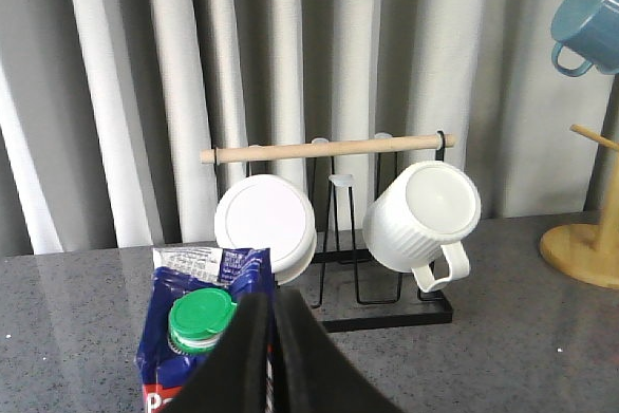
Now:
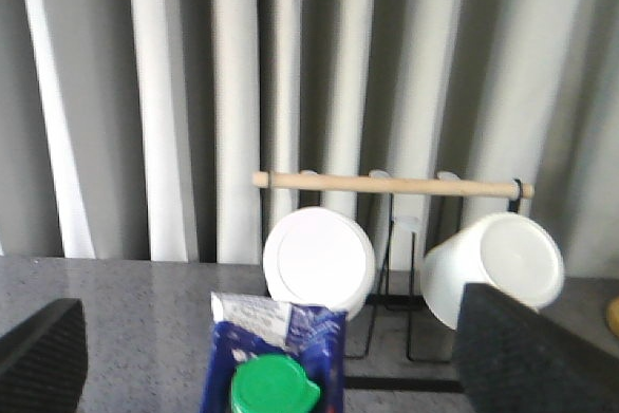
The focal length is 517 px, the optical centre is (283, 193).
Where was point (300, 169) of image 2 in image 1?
[248, 145]
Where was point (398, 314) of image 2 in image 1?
[351, 267]
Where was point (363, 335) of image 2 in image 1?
[318, 288]
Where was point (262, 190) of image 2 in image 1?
[216, 170]
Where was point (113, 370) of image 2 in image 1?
[88, 347]
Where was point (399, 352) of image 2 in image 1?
[351, 298]
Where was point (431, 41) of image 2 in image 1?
[355, 13]
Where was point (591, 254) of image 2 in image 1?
[527, 196]
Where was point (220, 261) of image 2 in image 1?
[185, 241]
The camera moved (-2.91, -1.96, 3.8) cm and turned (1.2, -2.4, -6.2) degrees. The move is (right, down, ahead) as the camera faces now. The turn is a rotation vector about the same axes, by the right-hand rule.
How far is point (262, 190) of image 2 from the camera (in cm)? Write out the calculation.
In image 1: (216, 170)
Lens distortion: small
Without the rotation = (216, 170) rotated by (-1.2, 2.4, 6.2) degrees = (240, 175)
Parallax in x = 240 - 262 = -22 px
Pixels from centre = 240 - 283 = -43 px
Depth = (focal length * move right - pixels from centre * move ahead) / parallax = (517 * (-2.91) - (-43) * 3.8) / (-22) = (-1504.47 - (-163.4)) / (-22) = -1341.07 / (-22) = 61.0 cm
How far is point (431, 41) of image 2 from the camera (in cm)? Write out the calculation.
In image 1: (355, 13)
Lens distortion: small
Without the rotation = (355, 13) rotated by (-1.2, 2.4, 6.2) degrees = (395, 34)
Parallax in x = 395 - 431 = -36 px
Pixels from centre = 395 - 283 = 112 px
Depth = (focal length * move right - pixels from centre * move ahead) / parallax = (517 * (-2.91) - 112 * 3.8) / (-36) = (-1504.47 - 425.6) / (-36) = -1930.07 / (-36) = 53.6 cm
